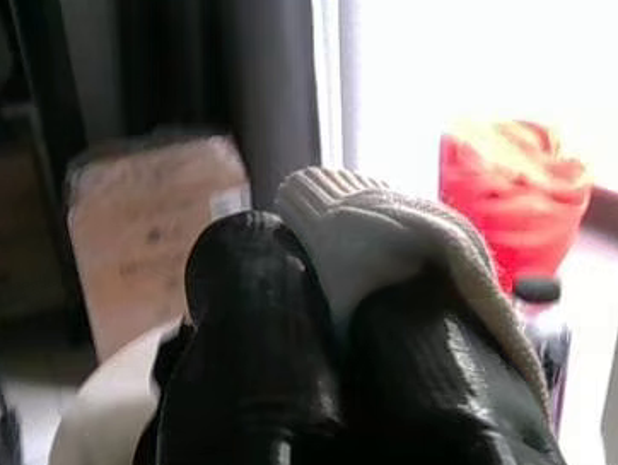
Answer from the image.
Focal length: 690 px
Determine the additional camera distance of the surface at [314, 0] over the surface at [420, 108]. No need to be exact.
Looks like 186 mm.
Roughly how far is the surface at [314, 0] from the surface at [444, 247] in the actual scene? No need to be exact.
My estimate is 1295 mm.
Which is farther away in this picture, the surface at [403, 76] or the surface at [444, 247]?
The surface at [403, 76], I'd say.
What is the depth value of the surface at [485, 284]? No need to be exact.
I'd say 75 mm.
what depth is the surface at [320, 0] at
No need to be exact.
Maybe 1295 mm.
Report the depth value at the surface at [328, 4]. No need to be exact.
Maybe 1286 mm.
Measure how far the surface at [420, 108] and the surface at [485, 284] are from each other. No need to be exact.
Around 1067 mm.
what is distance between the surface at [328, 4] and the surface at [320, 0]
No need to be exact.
Close to 20 mm.
